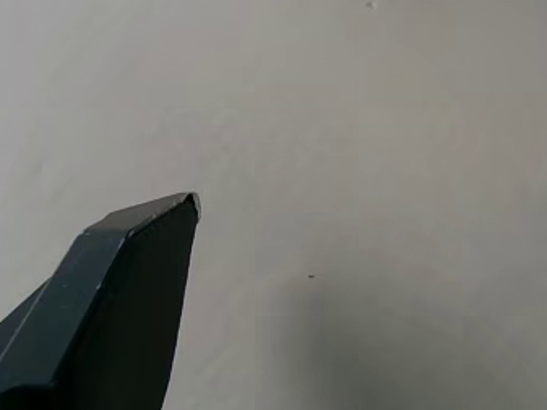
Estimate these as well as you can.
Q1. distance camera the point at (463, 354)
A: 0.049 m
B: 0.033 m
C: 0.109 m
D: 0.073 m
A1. C

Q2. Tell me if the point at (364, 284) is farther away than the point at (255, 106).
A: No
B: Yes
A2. A

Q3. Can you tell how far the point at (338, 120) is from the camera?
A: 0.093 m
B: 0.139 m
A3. B

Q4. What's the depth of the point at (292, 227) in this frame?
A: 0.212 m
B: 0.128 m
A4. B

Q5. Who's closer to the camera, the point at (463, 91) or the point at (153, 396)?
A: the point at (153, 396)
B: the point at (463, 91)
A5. A

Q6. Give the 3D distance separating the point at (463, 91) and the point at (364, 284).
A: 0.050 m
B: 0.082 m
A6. A

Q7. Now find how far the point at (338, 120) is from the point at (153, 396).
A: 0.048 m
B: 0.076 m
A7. B

